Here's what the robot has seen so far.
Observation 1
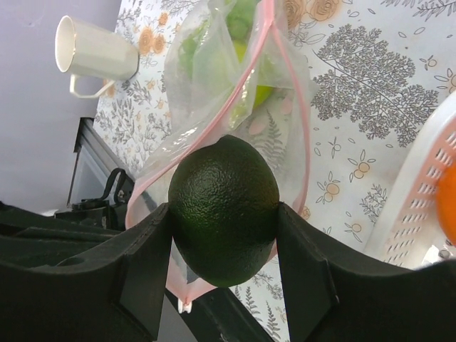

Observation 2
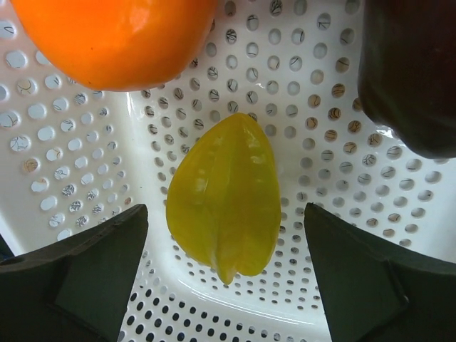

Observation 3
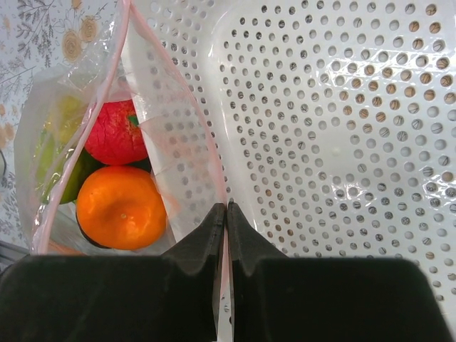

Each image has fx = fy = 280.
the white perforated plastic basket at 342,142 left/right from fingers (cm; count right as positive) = +9.4
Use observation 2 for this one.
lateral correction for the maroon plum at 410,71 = right
